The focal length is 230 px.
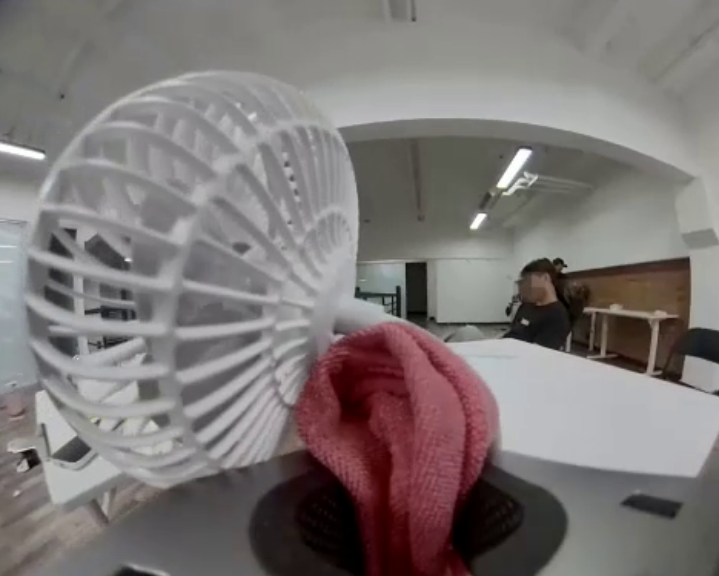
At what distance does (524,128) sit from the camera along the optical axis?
1186 mm

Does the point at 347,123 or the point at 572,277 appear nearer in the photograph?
the point at 347,123

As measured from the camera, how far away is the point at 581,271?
9.215ft

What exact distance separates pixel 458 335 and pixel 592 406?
2.966 feet

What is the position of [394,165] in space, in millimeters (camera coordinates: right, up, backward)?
(565, 2253, -3979)

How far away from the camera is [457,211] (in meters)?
5.51

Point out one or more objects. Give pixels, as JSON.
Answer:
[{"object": "red cloth", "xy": [404, 460]}]

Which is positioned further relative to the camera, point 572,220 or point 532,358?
point 572,220

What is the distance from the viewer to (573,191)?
104.49 inches

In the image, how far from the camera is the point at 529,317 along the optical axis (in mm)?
1150

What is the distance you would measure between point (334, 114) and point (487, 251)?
500.1 cm

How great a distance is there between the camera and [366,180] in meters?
4.49

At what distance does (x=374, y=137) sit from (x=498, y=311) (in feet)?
16.63

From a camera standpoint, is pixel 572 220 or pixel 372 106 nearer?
pixel 372 106

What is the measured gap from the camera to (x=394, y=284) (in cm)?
587.3

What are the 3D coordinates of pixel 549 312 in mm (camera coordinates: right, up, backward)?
(1084, -116, -1047)

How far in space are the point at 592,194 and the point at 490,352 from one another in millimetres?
3986

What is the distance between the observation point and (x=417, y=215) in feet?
19.05
